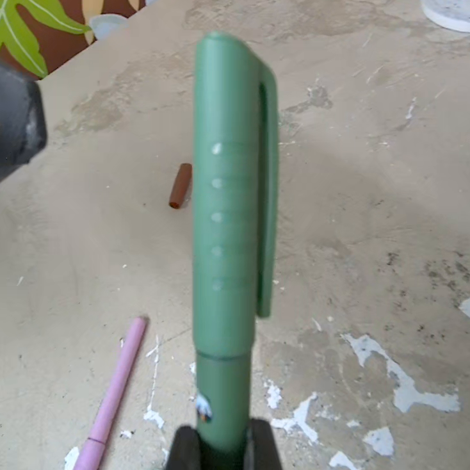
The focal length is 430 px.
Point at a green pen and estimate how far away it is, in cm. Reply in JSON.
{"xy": [235, 82], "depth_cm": 7.9}
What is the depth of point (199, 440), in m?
0.087
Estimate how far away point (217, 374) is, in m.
0.085
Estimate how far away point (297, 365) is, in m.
0.272
